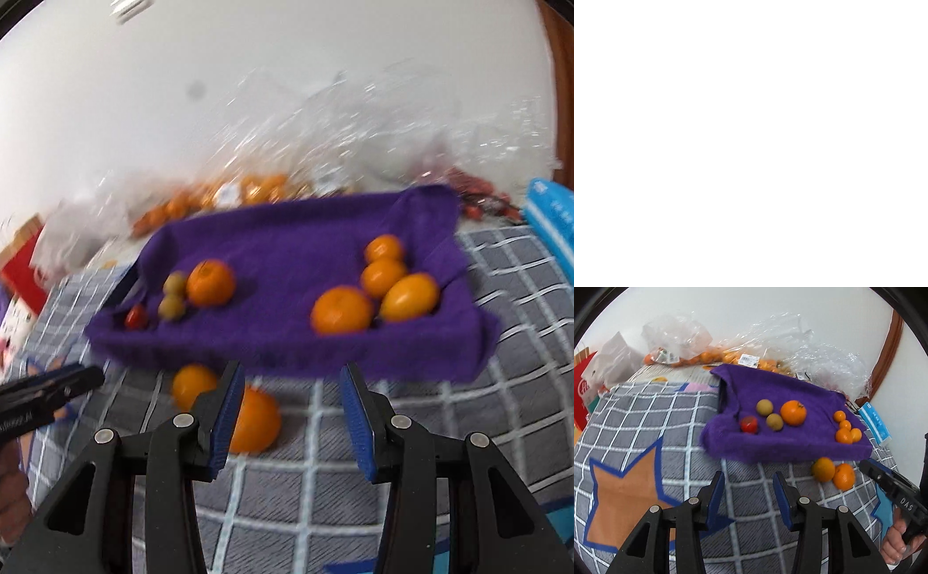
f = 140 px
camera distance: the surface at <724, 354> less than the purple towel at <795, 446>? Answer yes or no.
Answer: No
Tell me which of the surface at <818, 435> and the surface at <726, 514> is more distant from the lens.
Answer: The surface at <818, 435>
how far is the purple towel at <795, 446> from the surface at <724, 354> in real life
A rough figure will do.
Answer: About 342 millimeters
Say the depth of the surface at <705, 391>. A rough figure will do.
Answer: About 228 millimeters
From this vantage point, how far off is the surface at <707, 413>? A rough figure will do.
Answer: About 188 millimeters
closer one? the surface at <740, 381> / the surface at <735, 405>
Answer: The surface at <735, 405>
